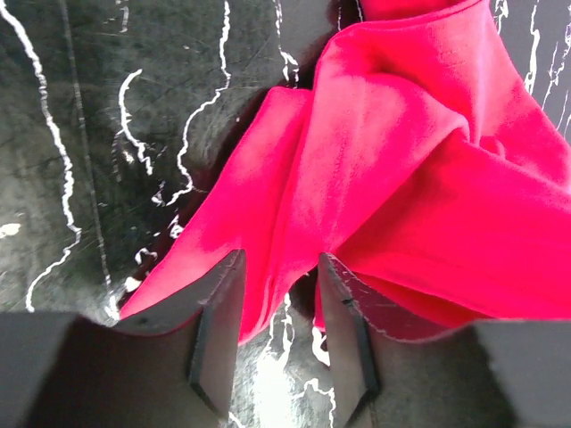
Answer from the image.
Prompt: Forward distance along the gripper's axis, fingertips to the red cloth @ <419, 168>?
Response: Around 5.5 cm to go.

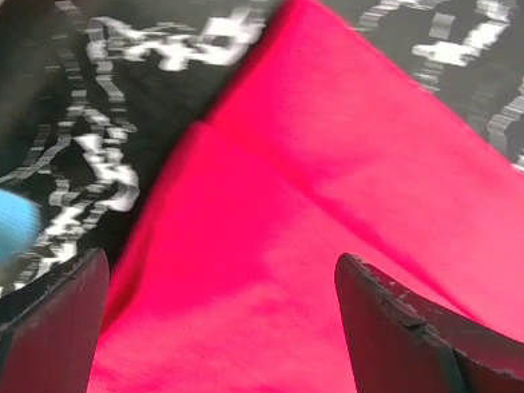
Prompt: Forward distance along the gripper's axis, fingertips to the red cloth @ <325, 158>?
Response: Around 7.2 cm to go.

